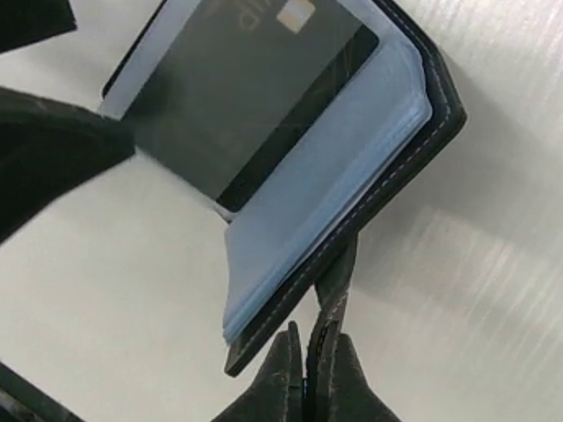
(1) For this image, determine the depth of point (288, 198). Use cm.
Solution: Point (288, 198) sits about 20.0 centimeters away.
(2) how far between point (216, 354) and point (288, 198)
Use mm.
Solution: About 102 millimeters apart.
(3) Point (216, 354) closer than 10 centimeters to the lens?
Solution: No
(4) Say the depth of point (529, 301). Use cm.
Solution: Close to 21.4 centimeters.
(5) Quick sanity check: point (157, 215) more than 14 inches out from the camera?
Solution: No
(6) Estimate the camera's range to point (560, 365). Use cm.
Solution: It's roughly 21.3 centimeters from the lens.
